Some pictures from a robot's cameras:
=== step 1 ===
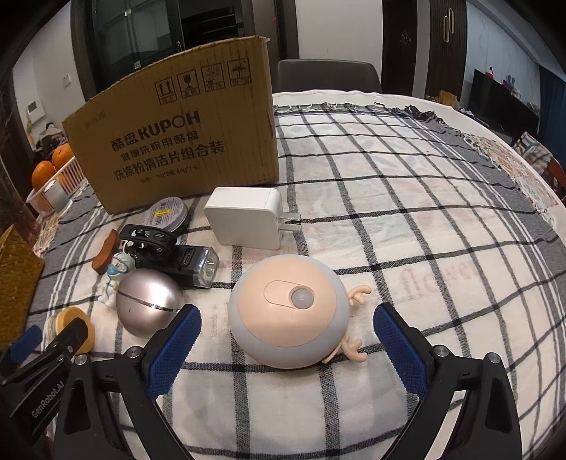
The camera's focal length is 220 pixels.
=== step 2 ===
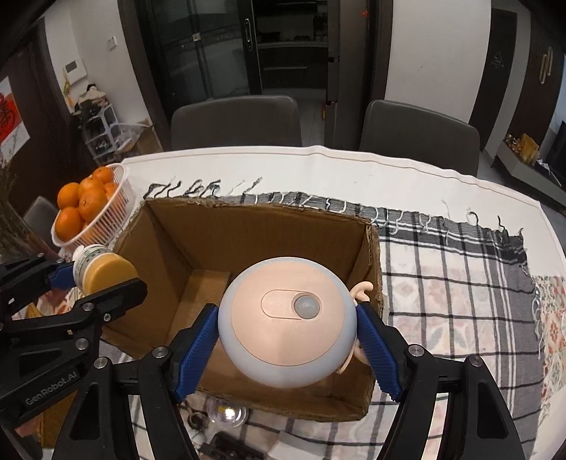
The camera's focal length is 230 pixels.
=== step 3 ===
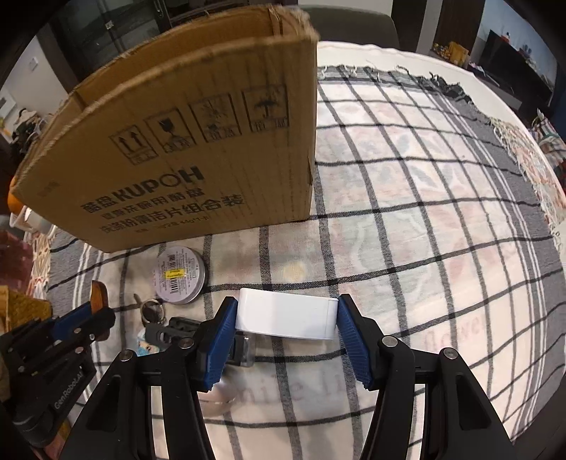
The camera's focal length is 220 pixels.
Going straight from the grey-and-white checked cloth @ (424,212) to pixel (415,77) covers 361 mm.
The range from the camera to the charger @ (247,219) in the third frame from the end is 147 mm.
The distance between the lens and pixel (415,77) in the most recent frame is 295 mm.
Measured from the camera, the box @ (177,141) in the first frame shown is 164 mm away.
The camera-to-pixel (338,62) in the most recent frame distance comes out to 309 mm.
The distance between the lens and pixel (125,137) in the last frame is 70 mm.
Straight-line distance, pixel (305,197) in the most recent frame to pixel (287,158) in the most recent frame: 44 mm.
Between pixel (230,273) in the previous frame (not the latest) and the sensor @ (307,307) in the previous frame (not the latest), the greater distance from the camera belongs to pixel (230,273) in the previous frame (not the latest).
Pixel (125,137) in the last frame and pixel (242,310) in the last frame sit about 100 mm from each other.
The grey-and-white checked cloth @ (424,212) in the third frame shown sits 185 mm from the camera.
